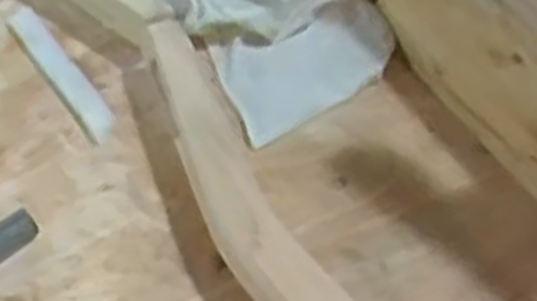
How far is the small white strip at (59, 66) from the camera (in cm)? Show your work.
Endpoints: (16, 10), (109, 135)
Physical size ≈ 11.5 cm
Apparent size = sqrt((109 - 16)^2 + (135 - 10)^2) = 156 px
Focal length ≈ 1010 px
Distance from the camera = focal length * physical size / apparent size = 1010 * 11.5 / 156 = 74.5 cm
